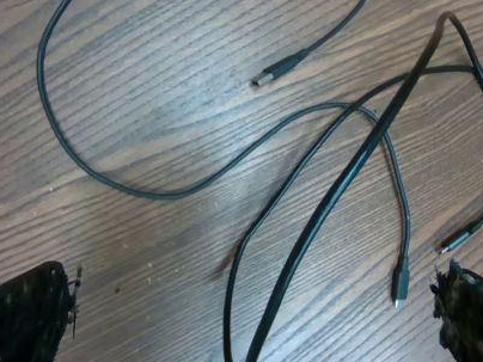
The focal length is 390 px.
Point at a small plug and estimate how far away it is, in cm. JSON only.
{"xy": [401, 274], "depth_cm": 31.1}
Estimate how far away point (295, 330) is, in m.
0.300
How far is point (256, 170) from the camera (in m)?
0.296
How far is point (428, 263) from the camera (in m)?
0.320
